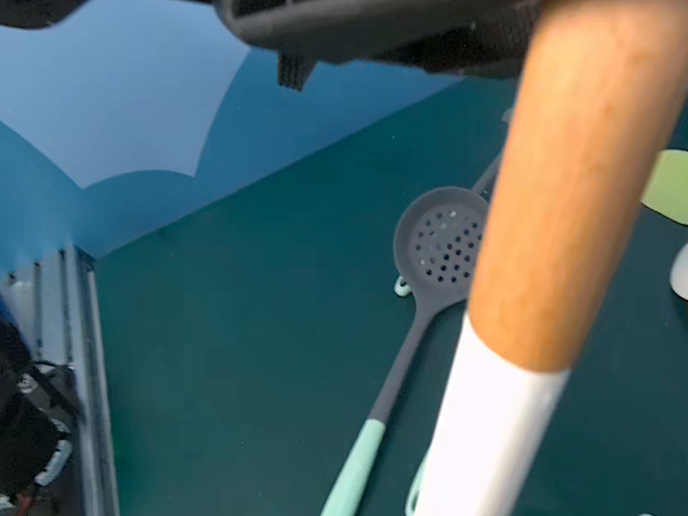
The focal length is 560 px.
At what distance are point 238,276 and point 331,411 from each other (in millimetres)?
219

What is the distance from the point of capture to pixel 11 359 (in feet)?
1.50

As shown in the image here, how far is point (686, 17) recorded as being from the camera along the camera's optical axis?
0.06 m

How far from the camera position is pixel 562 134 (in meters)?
0.06

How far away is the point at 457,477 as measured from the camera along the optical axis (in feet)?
0.28

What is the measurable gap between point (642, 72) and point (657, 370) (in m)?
0.41

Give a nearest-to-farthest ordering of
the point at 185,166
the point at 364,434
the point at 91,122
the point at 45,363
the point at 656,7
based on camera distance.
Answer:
the point at 656,7 → the point at 364,434 → the point at 45,363 → the point at 91,122 → the point at 185,166

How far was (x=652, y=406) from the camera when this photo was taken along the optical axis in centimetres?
37.8

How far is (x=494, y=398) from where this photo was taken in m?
0.08

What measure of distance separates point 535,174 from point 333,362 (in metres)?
0.45

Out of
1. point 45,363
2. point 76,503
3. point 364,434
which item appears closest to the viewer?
point 364,434

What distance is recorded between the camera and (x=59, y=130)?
69.6cm

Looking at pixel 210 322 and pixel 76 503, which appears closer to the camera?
pixel 76 503

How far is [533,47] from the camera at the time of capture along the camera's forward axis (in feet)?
0.23

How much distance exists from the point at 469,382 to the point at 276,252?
573 mm

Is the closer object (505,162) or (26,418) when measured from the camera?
(505,162)

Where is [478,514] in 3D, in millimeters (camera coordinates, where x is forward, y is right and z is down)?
(85, 22, 37)

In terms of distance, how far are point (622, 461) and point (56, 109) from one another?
2.201 feet

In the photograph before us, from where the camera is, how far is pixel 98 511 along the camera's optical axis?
18.37 inches

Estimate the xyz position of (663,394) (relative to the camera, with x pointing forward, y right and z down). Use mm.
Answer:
(382, 239, 94)

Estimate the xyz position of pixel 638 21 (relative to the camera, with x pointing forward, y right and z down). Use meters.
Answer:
(0.058, 0.033, -0.025)

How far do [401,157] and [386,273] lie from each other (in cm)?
20.5

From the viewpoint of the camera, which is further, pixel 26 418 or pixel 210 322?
pixel 210 322
